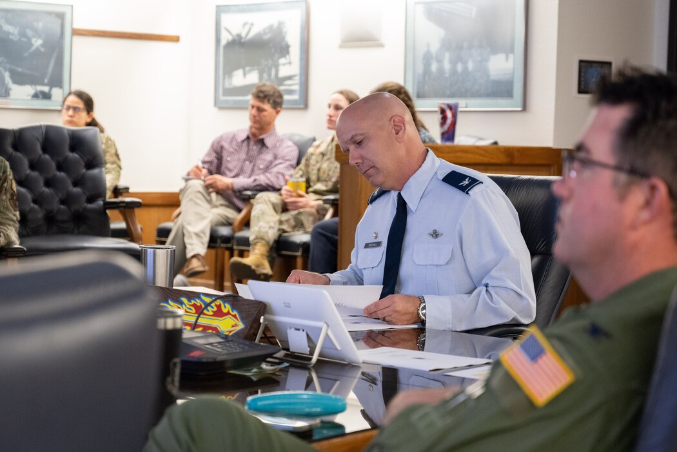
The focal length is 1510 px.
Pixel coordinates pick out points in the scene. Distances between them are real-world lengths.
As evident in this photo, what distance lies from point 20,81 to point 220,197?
2485 millimetres

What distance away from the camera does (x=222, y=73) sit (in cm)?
1275

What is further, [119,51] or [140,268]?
[119,51]

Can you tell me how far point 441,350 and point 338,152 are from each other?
4213 mm

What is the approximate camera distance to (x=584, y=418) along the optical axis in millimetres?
1350

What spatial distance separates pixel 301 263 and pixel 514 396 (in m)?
8.27

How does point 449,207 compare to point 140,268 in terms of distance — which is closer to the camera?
point 140,268

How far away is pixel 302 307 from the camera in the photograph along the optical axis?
288 cm

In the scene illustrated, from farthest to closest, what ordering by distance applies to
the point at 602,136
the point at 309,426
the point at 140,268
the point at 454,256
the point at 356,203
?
1. the point at 356,203
2. the point at 454,256
3. the point at 309,426
4. the point at 602,136
5. the point at 140,268

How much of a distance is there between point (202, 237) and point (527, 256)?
20.8 feet

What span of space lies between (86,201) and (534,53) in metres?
3.21

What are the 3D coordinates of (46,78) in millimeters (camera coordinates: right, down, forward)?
(-2385, -1204, 12305)

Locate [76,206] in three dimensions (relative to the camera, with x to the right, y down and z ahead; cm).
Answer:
(-158, -11, 909)

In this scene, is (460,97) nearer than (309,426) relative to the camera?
No

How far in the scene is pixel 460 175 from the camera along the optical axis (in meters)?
4.18

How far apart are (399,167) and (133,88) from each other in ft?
29.3

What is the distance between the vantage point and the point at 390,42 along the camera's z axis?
11.2 metres

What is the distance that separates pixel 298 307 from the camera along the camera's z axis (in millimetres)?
2900

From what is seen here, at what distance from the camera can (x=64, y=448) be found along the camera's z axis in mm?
922

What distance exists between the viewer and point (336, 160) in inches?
284

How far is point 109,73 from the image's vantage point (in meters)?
12.8

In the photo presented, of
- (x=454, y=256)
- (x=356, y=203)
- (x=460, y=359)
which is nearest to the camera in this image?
(x=460, y=359)

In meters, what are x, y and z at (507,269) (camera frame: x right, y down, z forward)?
(0.42, 0.11, 3.78)
